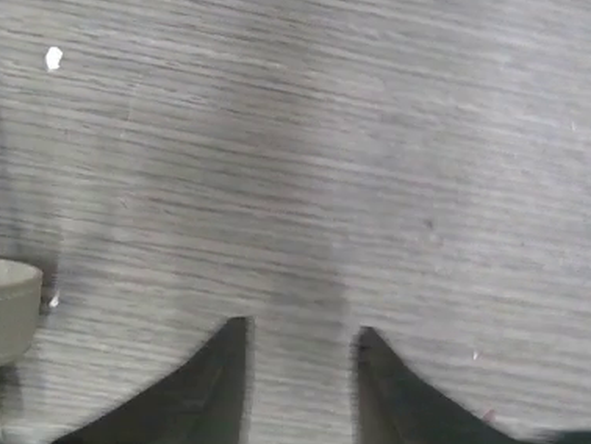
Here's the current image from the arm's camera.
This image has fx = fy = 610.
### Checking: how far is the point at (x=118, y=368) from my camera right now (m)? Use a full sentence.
The point at (x=118, y=368) sits 0.168 metres from the camera.

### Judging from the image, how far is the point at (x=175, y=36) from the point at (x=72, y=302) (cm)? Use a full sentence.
The point at (x=175, y=36) and the point at (x=72, y=302) sit about 7.4 centimetres from each other.

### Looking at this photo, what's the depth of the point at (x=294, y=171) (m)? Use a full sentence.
From the lens, the point at (x=294, y=171) is about 0.156 metres away.

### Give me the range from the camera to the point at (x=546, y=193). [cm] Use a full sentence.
From where the picture was taken, the point at (x=546, y=193) is about 15.9 centimetres away.

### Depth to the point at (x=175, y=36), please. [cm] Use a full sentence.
The distance between the lens and the point at (x=175, y=36) is 14.7 centimetres.

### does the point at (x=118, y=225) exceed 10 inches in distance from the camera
no

